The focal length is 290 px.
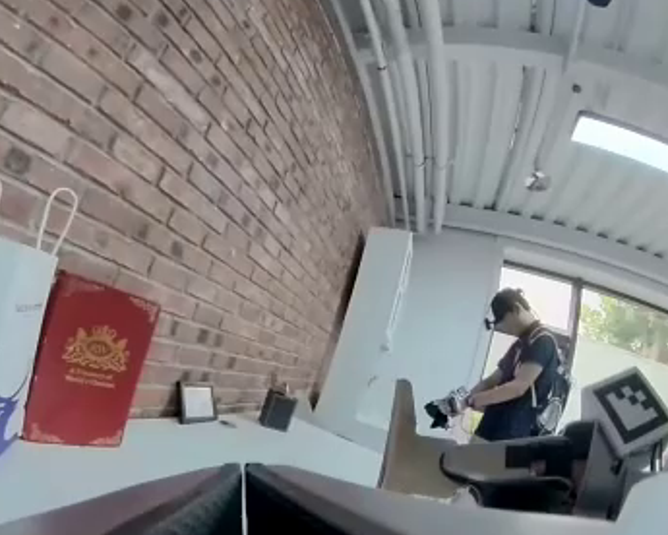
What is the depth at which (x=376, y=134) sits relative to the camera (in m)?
2.06

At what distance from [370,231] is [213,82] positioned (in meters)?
1.41

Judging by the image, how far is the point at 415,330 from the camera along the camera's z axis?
2.81 metres

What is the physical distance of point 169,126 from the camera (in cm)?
52.0

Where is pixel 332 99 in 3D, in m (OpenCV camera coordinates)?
(0.024, -0.746, 1.291)

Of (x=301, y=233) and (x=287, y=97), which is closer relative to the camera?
(x=287, y=97)

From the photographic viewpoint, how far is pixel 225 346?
78.8 cm

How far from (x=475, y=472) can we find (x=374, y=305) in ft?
5.06

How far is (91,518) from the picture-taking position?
3.9cm

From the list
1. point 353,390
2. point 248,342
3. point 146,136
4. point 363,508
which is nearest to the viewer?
point 363,508

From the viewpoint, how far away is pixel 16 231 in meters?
0.26

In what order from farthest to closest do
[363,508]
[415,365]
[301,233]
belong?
1. [415,365]
2. [301,233]
3. [363,508]

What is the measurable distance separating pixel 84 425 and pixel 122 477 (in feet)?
0.36

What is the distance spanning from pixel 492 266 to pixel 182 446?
3.11 meters

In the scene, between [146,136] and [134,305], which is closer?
[134,305]

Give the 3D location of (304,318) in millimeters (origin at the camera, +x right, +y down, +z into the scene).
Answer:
(-127, 233, 1334)

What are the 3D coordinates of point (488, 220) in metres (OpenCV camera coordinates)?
(1.550, -0.495, 3.006)

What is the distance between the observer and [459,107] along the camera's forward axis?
2042mm

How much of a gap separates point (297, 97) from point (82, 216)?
856mm

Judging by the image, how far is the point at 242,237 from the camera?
2.648ft

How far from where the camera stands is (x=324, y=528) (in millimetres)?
60

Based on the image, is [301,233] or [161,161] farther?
[301,233]

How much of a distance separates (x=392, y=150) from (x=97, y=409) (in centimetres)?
225.8
